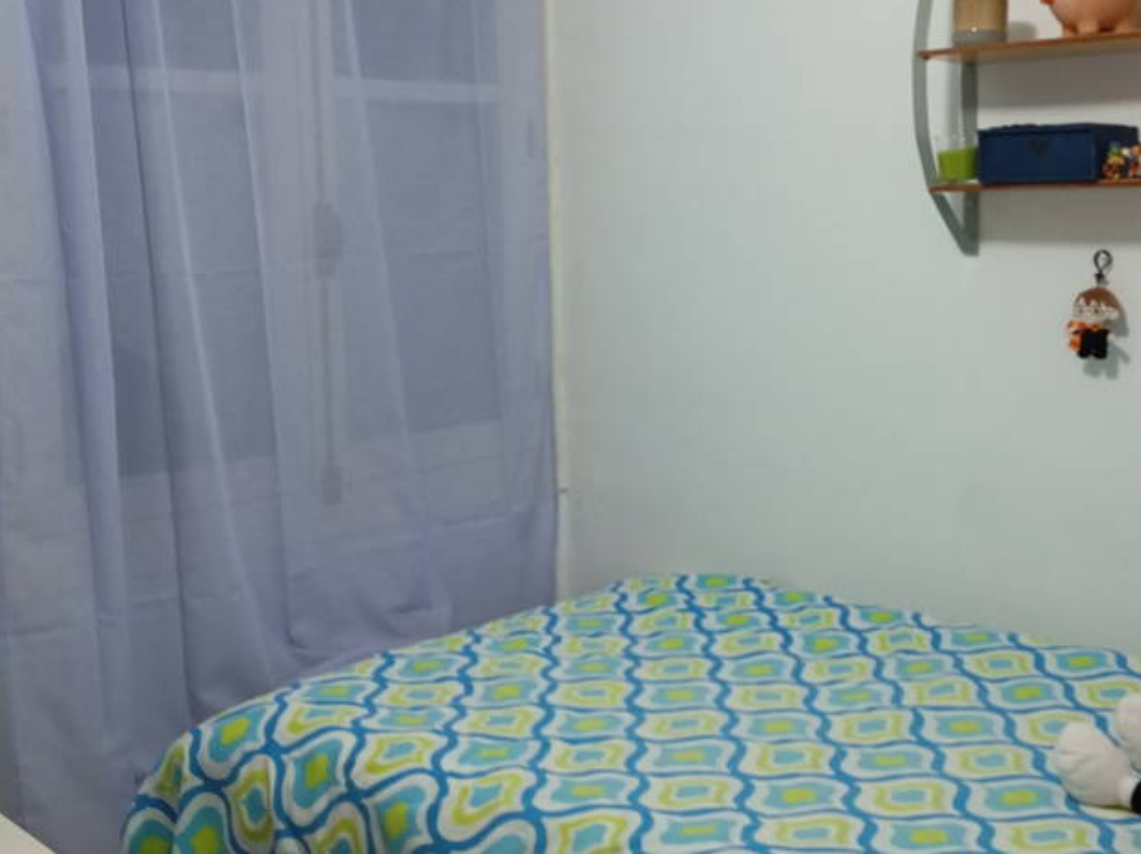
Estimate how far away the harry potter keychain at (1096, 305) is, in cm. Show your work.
Endpoints: (1112, 255), (1072, 351)
True span ≈ 14.8 cm
Span in pixels = √((1112 - 1072)² + (351 - 255)²) = 104 px
Focal length ≈ 1580 px
Distance from the camera = focal length · true span / span in pixels = 1580 · 14.8 / 104 = 224.8 cm
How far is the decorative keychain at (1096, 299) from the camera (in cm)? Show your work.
Endpoints: (1111, 252), (1071, 350)
True span ≈ 15.1 cm
Span in pixels = √((1111 - 1071)² + (350 - 252)²) = 106 px
Distance from the camera = focal length · true span / span in pixels = 1580 · 15.1 / 106 = 225.1 cm
